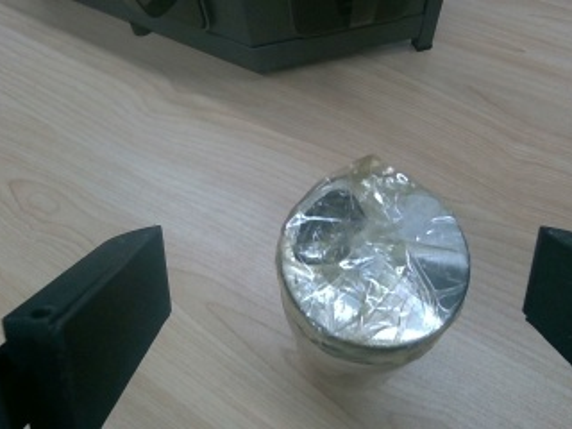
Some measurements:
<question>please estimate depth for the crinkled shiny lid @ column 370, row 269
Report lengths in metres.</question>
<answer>Roughly 0.103 metres</answer>
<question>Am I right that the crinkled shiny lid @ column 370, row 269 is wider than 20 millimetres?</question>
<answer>Yes</answer>
